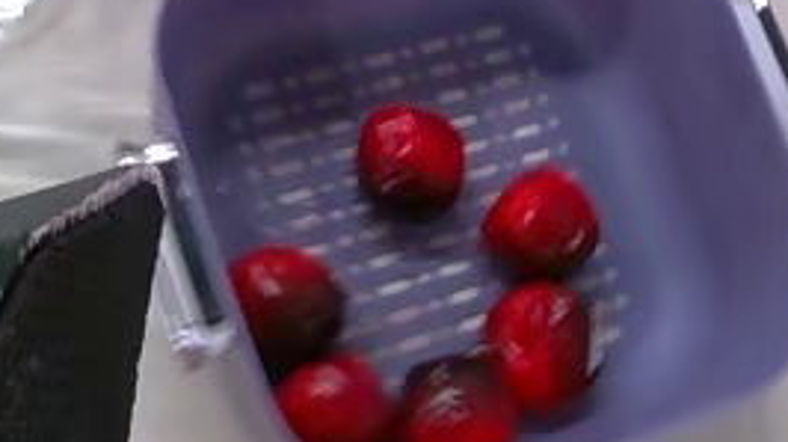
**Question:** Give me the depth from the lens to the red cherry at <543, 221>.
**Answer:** 307 mm

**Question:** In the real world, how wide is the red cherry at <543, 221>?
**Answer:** 28 mm

